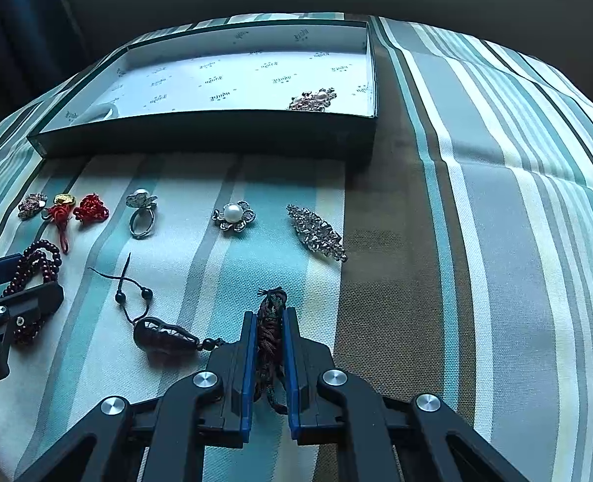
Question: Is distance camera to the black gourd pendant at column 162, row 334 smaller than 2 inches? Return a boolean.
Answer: False

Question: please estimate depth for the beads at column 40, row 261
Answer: 5.9 inches

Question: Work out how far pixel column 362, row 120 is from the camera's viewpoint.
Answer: 6.1 inches

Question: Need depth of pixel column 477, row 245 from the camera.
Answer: 5.6 inches

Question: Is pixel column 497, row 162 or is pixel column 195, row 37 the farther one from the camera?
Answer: Pixel column 195, row 37

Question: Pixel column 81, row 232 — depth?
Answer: 6.6 inches

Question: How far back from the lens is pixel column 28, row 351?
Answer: 4.7 inches

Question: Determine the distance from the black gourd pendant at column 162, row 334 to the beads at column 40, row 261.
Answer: 4.9 inches

